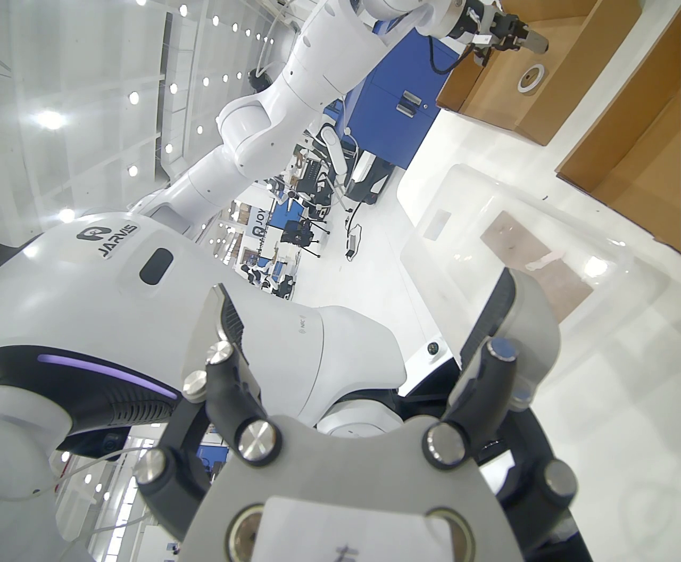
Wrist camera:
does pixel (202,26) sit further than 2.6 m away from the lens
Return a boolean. True
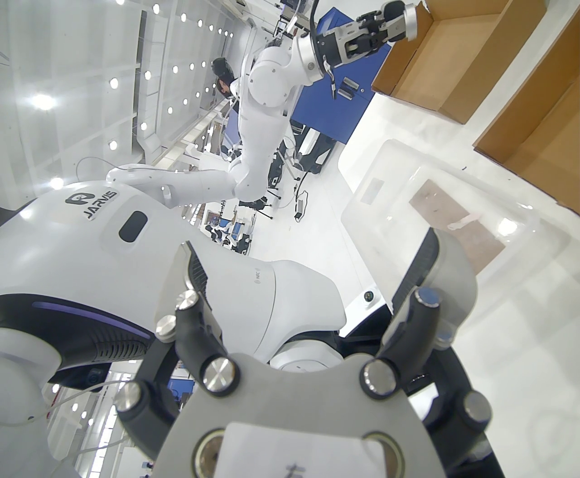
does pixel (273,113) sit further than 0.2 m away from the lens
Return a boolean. True
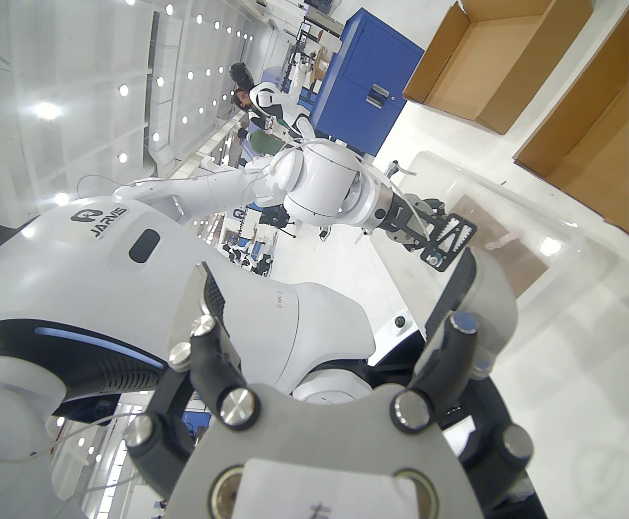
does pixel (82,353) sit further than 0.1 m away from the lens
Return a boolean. True
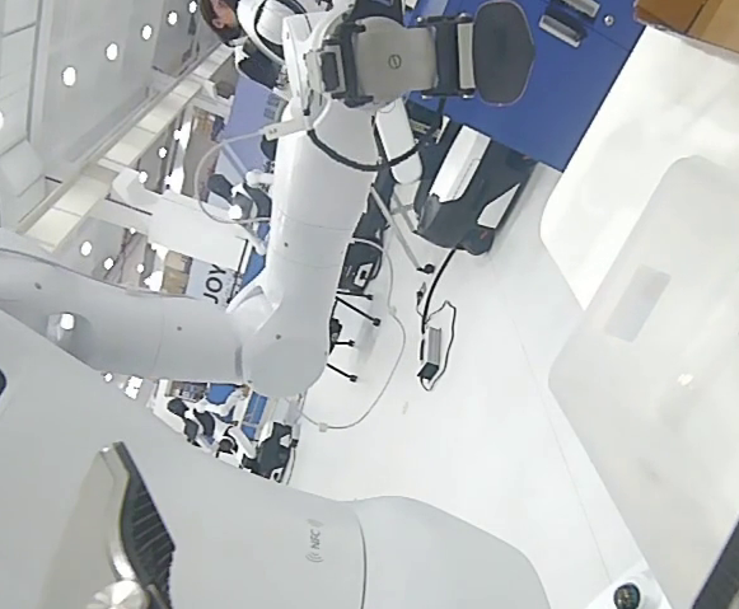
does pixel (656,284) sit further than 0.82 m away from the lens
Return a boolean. False
